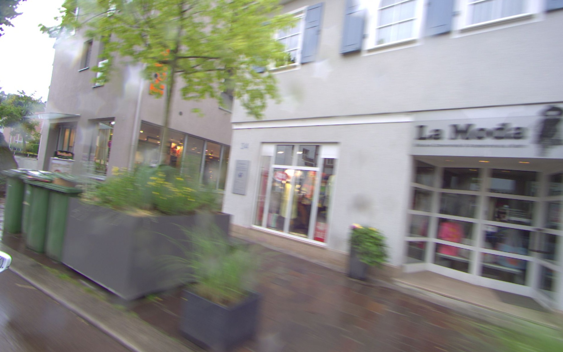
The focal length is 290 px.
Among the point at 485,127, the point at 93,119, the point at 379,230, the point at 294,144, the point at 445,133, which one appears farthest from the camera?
the point at 93,119

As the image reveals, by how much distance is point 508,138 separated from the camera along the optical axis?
4242 mm

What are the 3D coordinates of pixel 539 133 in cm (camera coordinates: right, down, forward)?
(362, -68, 407)

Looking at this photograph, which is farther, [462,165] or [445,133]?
[462,165]

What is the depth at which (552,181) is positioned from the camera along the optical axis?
16.6 ft

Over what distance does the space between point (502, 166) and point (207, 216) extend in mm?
5362

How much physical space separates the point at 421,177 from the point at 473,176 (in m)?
2.33

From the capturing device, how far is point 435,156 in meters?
4.95

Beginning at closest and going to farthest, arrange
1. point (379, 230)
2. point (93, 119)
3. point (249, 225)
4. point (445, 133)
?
1. point (445, 133)
2. point (379, 230)
3. point (249, 225)
4. point (93, 119)

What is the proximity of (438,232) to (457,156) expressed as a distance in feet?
7.97

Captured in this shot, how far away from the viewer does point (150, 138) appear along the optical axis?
56.0ft

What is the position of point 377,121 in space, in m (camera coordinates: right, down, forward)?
(1.86, -1.18, 5.66)

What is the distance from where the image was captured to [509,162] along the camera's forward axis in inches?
184

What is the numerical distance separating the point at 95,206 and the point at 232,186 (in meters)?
4.77

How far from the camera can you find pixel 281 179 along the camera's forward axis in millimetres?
7161

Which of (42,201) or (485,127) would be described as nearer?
(42,201)

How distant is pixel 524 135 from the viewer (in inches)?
165

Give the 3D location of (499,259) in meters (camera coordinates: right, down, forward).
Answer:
(4.16, 1.41, 5.56)

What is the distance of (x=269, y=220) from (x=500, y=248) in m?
5.07

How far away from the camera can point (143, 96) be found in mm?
11050

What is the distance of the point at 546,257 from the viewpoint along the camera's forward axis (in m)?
5.06

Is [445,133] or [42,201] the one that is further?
[445,133]

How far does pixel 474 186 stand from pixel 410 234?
810 centimetres
